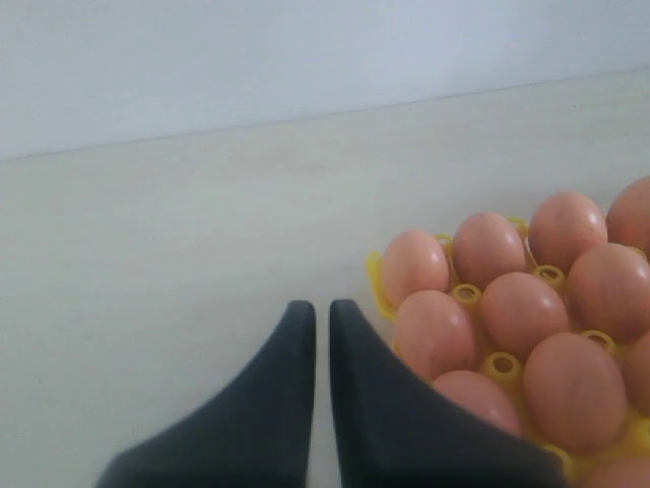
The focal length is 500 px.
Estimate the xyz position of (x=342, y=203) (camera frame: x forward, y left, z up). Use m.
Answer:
(0.470, -0.019, 0.017)

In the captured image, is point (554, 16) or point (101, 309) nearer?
point (101, 309)

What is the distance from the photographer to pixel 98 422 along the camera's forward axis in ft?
1.075

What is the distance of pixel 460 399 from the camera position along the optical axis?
0.242 metres

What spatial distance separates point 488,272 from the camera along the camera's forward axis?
1.068 ft

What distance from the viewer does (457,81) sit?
0.598 m

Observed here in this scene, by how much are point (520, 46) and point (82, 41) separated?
0.477m

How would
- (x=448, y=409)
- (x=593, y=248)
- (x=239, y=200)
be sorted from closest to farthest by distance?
(x=448, y=409) → (x=593, y=248) → (x=239, y=200)

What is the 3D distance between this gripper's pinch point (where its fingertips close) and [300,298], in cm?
26.6

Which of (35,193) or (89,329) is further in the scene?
(35,193)

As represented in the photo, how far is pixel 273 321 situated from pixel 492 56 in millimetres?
409

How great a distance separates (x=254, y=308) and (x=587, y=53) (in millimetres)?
489

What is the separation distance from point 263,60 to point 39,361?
0.365m

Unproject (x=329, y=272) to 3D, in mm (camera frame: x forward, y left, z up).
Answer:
(401, -5, -41)

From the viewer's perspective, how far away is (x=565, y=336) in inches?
10.15

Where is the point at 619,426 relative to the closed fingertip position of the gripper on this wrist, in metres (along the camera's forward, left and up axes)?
(0.114, -0.135, -0.063)

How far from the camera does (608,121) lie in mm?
524

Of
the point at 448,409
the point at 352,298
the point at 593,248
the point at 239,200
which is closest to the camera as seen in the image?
the point at 448,409

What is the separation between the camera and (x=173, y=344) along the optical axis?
0.368 meters

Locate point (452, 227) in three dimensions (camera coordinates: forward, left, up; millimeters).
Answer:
(426, -110, -5)

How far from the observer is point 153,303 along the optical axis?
0.402 meters

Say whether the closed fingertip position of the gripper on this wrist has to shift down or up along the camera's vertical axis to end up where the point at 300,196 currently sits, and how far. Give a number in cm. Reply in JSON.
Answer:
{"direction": "up", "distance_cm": 5.6}

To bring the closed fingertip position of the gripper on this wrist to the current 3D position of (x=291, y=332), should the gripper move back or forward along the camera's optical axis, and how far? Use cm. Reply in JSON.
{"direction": "back", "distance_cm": 2.2}

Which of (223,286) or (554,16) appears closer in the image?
(223,286)

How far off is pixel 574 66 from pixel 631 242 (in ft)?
1.155

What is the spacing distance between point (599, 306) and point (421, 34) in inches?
14.73

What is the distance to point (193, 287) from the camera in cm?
40.9
